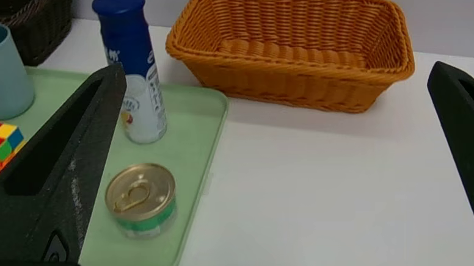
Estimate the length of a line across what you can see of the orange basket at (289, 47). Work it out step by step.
Physical size ≈ 28.8 cm
Opposite edges: (167, 37), (414, 59)
Size in pixels = √((414 - 167)² + (59 - 37)²) = 248 px
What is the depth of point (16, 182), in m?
0.081
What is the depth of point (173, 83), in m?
0.568
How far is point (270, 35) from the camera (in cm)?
60.9
